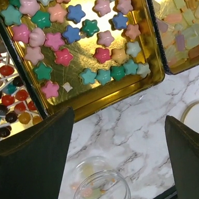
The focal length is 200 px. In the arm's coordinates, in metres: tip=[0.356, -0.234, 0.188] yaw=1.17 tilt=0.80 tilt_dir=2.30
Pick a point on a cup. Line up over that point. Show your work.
Cup: pixel (101, 195)
Going straight down, the gripper lands at: (76, 90)
Offset right in the image ≈ 0.038 m
Offset up in the image ≈ -0.191 m
Image right, in the arm's axes = (cos(yaw), sin(yaw)) = (cos(1.17), sin(1.17)) = (0.390, 0.921)
Image up, in the arm's axes = (-sin(yaw), cos(yaw)) = (-0.921, 0.390)
Move = offset right * image right + offset up * image up = 0.038 * (0.390, 0.921) + (-0.191) * (-0.921, 0.390) = (0.191, -0.039) m
New position = tip + move = (0.356, -0.234) + (0.191, -0.039) = (0.547, -0.273) m
Distance to move = sqrt(0.191^2 + (-0.039)^2) = 0.195 m
Lined up before the move (within 0.02 m)? 0.195 >= 0.02, so no
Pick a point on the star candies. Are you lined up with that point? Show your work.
Star candies: pixel (78, 35)
Going straight down, the gripper lands at: (76, 90)
Offset right in the image ≈ 0.003 m
Offset up in the image ≈ 0.076 m
Image right, in the arm's axes = (cos(yaw), sin(yaw)) = (cos(1.17), sin(1.17)) = (0.390, 0.921)
Image up, in the arm's axes = (-sin(yaw), cos(yaw)) = (-0.921, 0.390)
Move = offset right * image right + offset up * image up = 0.003 * (0.390, 0.921) + 0.076 * (-0.921, 0.390) = (-0.069, 0.032) m
New position = tip + move = (0.356, -0.234) + (-0.069, 0.032) = (0.287, -0.202) m
Distance to move = sqrt((-0.069)^2 + 0.032^2) = 0.076 m
Lined up (within 0.02 m)? 0.076 >= 0.02, so no
